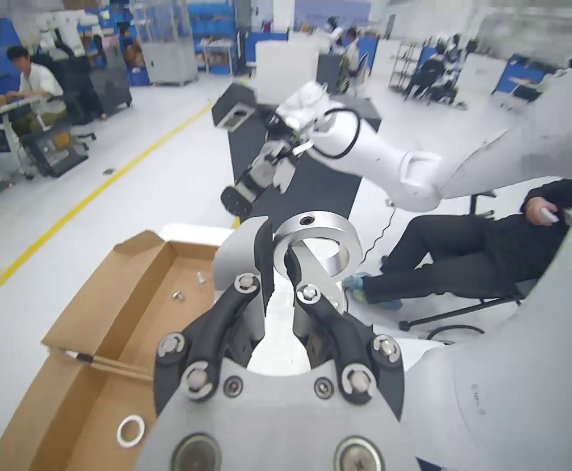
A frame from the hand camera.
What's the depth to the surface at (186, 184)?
2187 mm
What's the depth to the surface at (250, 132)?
1071 mm
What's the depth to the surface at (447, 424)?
289 mm
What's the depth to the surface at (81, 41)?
2788 mm
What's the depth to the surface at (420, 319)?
1123 mm
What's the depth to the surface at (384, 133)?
3359 mm
